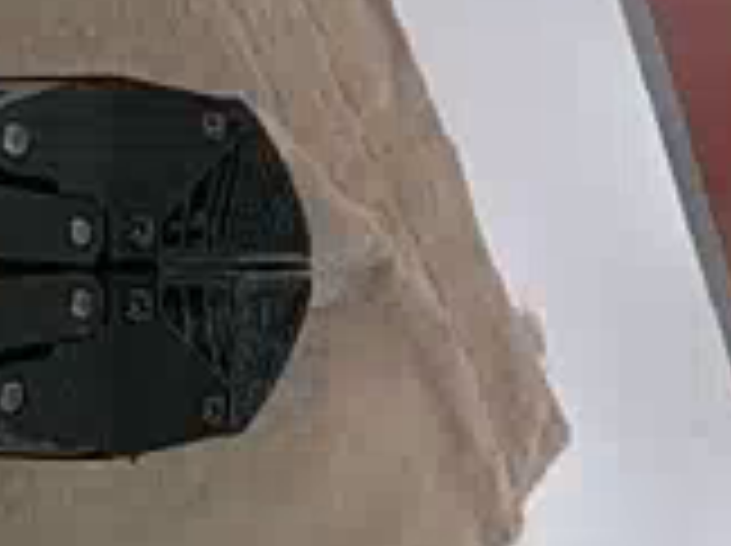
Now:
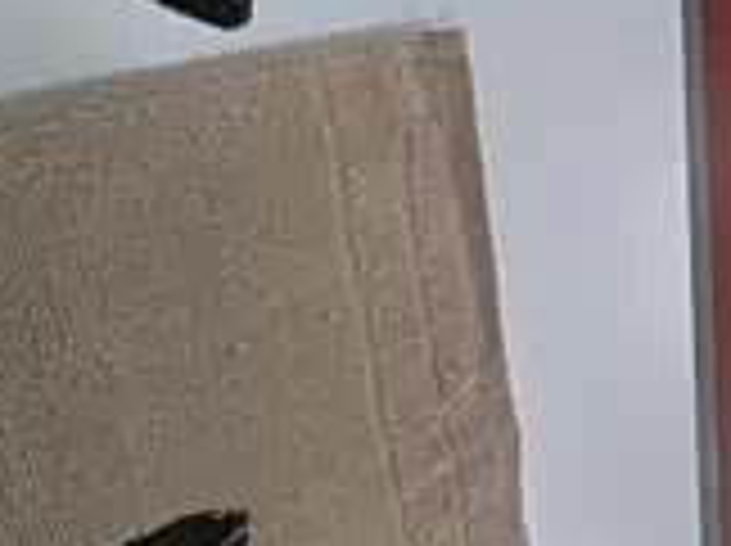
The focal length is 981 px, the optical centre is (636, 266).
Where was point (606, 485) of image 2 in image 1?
[573, 217]
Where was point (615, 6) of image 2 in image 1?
out of view
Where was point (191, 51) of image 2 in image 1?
out of view
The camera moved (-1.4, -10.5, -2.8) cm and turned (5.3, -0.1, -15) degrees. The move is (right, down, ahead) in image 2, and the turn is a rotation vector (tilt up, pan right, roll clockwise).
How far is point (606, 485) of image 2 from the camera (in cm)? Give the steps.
Match in image 1: (573, 217)
Lens distortion: small
Corrected for the turn = (573, 217) rotated by (-5.3, 0.1, 15) degrees = (578, 292)
Disparity in y = 292 - 485 = -193 px
Pixels from centre = 292 - 266 = 26 px
Depth = (focal length * move down - pixels from centre * move ahead) / disparity = (981 * (-10.5) - 26 * (-2.8)) / (-193) = (-10300.5 - (-72.8)) / (-193) = -10227.7 / (-193) = 53.0 cm
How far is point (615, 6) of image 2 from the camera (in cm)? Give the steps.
Match in image 1: out of view, so can't triangulate
Depth: about 48.0 cm
